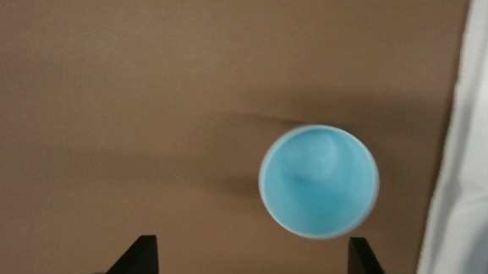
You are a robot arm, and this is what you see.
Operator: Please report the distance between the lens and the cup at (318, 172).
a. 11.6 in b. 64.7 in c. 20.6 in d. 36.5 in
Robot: a
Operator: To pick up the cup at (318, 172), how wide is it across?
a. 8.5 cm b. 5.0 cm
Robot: a
